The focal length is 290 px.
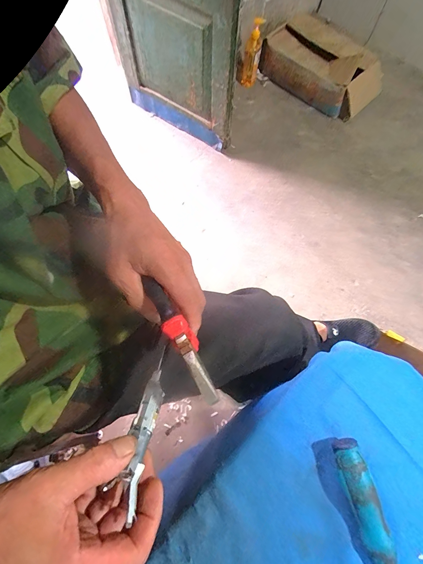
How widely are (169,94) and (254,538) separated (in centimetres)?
140.2

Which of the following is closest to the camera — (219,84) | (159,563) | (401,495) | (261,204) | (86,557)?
(86,557)

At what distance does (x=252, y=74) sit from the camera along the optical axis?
1405mm

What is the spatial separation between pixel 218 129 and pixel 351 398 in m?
1.147

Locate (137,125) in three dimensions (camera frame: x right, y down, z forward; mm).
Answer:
(-346, -736, 1338)

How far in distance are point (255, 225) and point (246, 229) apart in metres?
0.044

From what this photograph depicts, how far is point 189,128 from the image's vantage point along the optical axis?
1273mm

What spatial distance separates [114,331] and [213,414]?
646 mm

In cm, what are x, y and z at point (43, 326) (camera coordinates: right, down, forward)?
(-18.3, 4.9, 31.2)

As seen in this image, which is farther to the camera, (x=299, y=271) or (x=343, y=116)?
(x=343, y=116)

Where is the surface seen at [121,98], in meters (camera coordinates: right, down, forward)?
(-0.423, -0.864, 1.341)

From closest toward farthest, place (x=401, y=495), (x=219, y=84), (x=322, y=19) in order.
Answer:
(x=401, y=495)
(x=219, y=84)
(x=322, y=19)

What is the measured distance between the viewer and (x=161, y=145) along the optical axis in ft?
4.310

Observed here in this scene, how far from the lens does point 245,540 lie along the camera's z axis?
0.271m

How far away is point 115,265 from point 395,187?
1360 millimetres

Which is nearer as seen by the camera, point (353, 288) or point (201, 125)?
point (353, 288)

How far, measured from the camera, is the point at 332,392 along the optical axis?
1.072 ft

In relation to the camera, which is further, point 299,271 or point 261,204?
point 261,204

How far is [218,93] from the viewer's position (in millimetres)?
1053

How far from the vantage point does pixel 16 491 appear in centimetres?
18.4

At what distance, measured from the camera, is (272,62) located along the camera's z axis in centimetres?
142.1

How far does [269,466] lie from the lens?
297mm

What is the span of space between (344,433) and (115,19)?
1.465m
